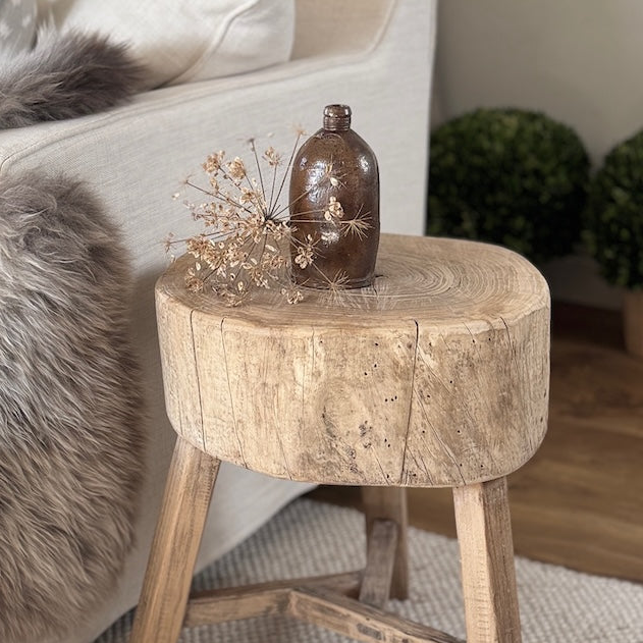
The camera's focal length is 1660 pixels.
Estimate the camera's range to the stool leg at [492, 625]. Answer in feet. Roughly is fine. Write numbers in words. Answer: Six feet
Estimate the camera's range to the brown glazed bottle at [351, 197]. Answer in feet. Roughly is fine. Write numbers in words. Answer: Six feet
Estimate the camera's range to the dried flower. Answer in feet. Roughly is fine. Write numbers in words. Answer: Six feet
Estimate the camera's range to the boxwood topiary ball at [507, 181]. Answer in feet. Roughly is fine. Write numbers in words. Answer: Ten feet
